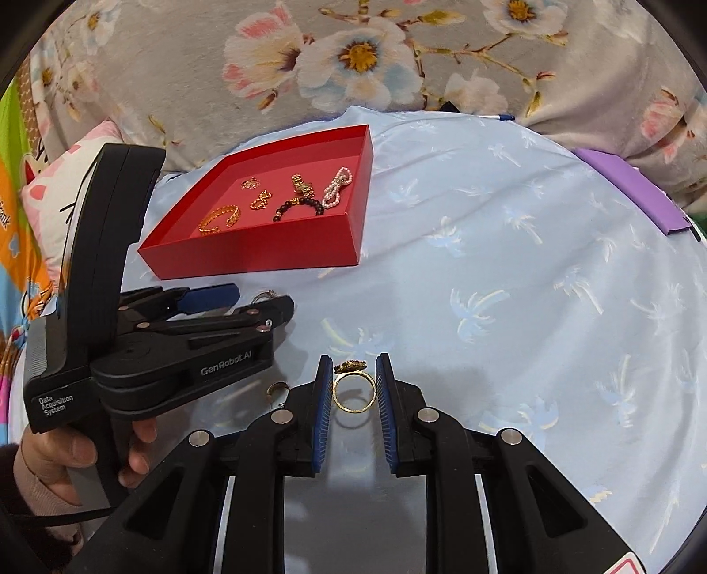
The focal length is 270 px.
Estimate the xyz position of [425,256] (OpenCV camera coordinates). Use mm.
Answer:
(55, -32, 209)

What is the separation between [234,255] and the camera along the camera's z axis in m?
0.219

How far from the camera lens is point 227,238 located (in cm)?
20.4

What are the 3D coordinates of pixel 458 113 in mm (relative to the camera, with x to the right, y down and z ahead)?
(181, -324, 378)

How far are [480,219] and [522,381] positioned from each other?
0.157 meters

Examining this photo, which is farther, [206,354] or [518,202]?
[518,202]

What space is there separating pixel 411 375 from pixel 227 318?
10.3 cm

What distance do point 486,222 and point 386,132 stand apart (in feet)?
0.772

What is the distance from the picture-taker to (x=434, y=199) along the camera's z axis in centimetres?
26.5

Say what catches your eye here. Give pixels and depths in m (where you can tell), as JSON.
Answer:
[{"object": "tray", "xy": [265, 253], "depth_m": 0.215}, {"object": "floral cushion", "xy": [376, 57]}, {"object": "gold ring", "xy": [353, 390]}, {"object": "cartoon pillow", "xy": [39, 190]}, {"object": "light blue palm-print cloth", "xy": [509, 309], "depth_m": 0.166}, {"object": "gold hoop earring", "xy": [275, 388]}]

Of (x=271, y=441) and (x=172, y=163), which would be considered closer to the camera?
(x=271, y=441)

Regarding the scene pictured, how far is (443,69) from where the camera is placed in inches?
13.39

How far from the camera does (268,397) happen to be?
153 mm

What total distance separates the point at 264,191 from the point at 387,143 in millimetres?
188

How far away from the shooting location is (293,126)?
47.6cm

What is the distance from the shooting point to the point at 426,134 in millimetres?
341

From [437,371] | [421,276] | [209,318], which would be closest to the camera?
[209,318]

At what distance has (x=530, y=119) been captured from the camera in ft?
1.139
